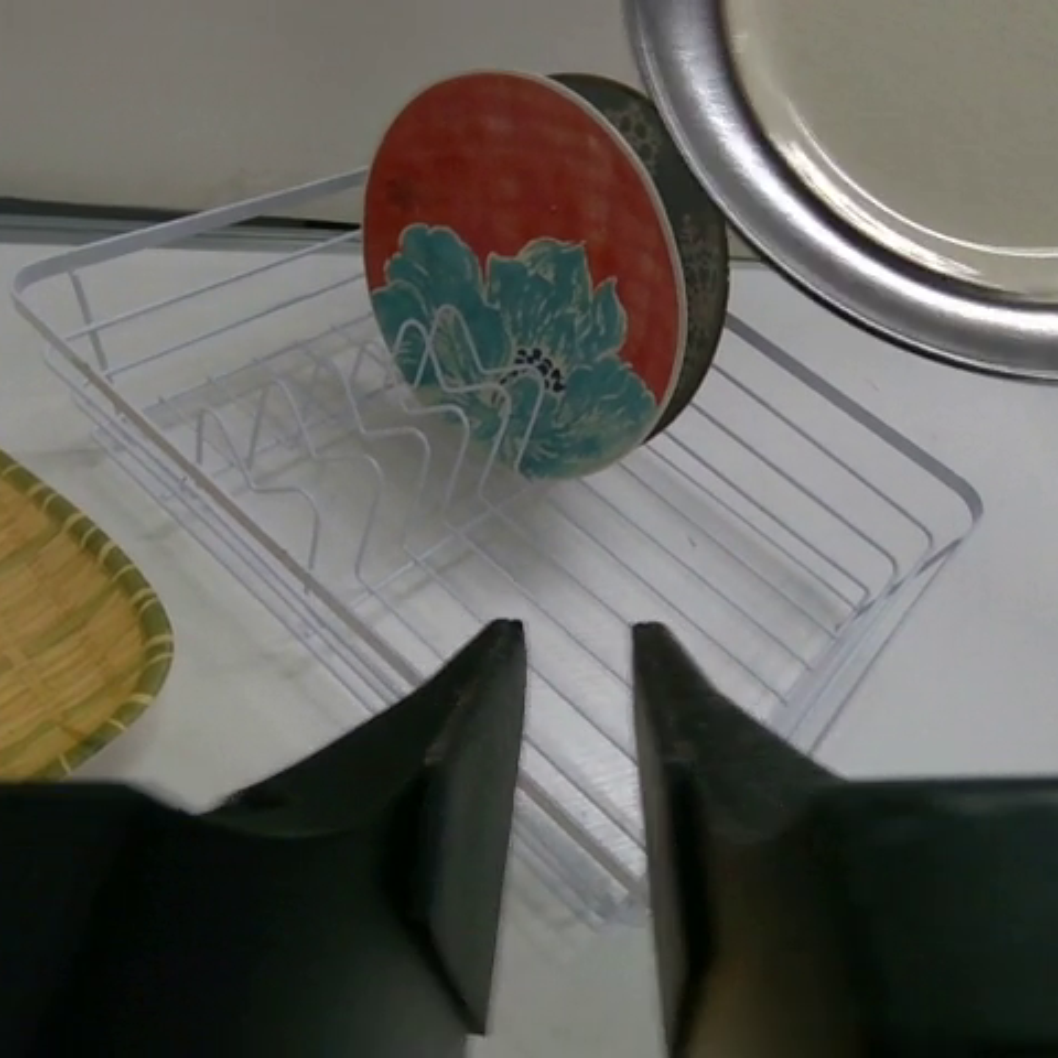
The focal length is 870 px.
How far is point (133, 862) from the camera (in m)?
0.037
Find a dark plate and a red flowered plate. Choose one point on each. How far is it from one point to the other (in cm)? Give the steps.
Dark plate: at (695, 243), depth ≈ 40.8 cm
Red flowered plate: at (525, 298), depth ≈ 46.1 cm
Offset in the image plane ≈ 8.6 cm
Depth offset = 46.1 - 40.8 = 5.3 cm
Total distance = √(offset in the image plane² + depth offset²) = √(8.6² + 5.3²) = 10.1 cm
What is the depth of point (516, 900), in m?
0.372
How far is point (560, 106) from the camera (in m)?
0.388
